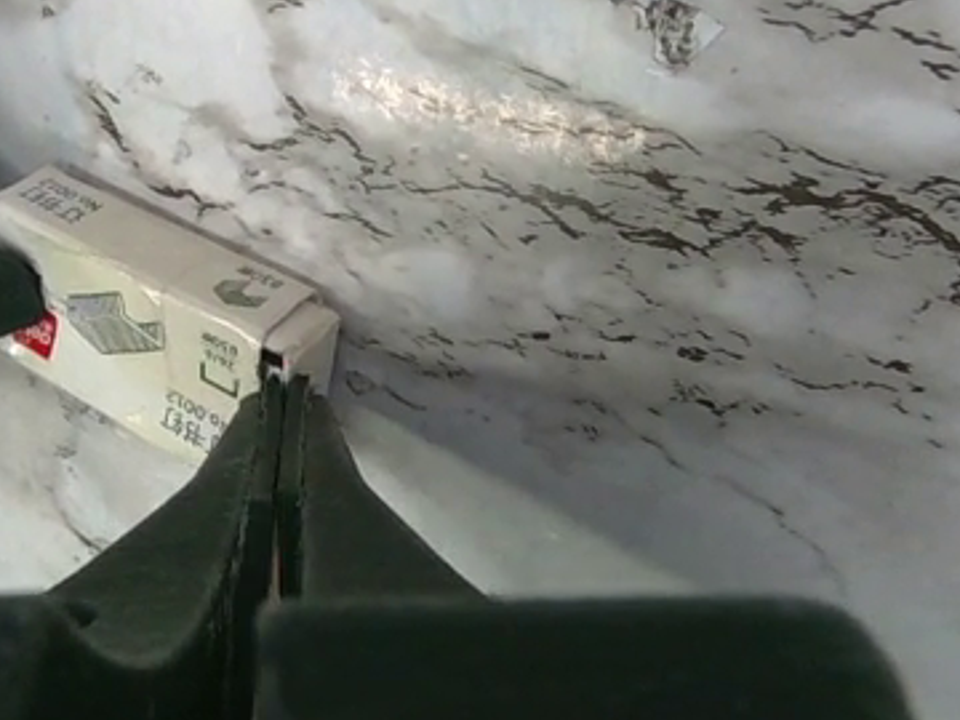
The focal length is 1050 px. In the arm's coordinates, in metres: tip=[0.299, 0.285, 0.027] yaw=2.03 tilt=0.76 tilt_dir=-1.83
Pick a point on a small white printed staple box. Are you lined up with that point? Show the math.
Small white printed staple box: pixel (161, 329)
Going straight down, the gripper lands at: (341, 382)
Error right in the picture ≈ -0.023 m
Error up in the picture ≈ 0.008 m
Picture right, in the arm's axes = (cos(yaw), sin(yaw)) = (cos(2.03), sin(2.03)) = (-0.443, 0.896)
Picture up, in the arm's axes = (-sin(yaw), cos(yaw)) = (-0.896, -0.443)
Move = error right · picture right + error up · picture up = -0.023 · (-0.443, 0.896) + 0.008 · (-0.896, -0.443) = (0.003, -0.024) m
Goal = tip + move = (0.299, 0.285) + (0.003, -0.024) = (0.302, 0.261) m
Length of the move = √(0.003² + (-0.024)²) = 0.024 m
Lined up (within 0.02 m)? 0.024 ≥ 0.02, so no
